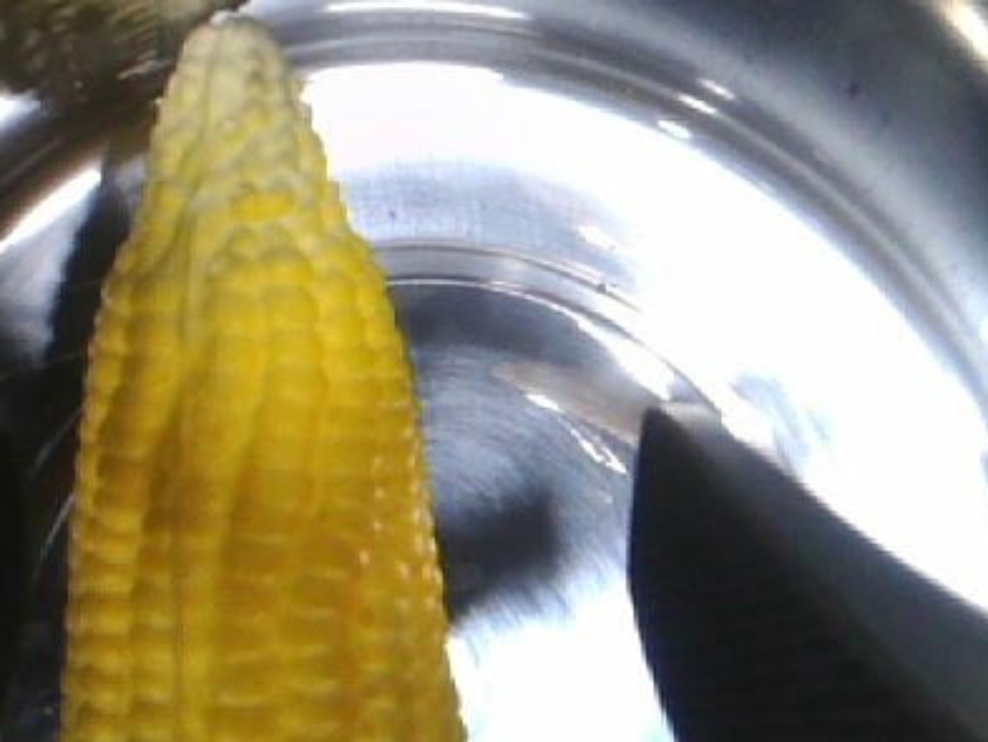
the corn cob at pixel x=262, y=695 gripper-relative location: 0.3 inches left, then 0.9 inches down, then 0.1 inches back
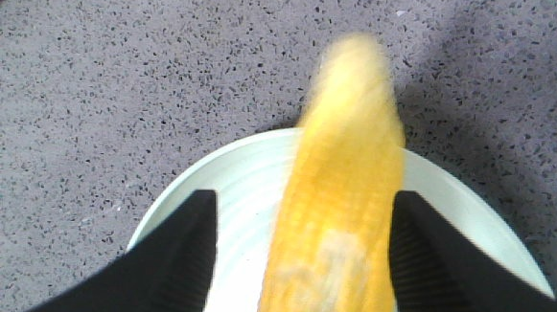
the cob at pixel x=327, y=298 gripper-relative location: 0.3 inches right, then 1.8 inches down, then 1.0 inches forward
